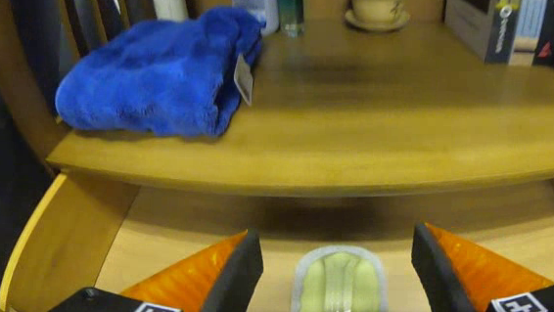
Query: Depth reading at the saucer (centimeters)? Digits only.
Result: 34.4
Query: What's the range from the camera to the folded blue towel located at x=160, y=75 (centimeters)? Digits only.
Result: 20.5
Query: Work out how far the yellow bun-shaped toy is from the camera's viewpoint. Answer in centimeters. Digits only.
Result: yellow bun-shaped toy not found
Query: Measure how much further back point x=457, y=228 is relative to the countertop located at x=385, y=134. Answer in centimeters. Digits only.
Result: 4.7
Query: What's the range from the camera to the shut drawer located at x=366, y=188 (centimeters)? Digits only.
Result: not in view
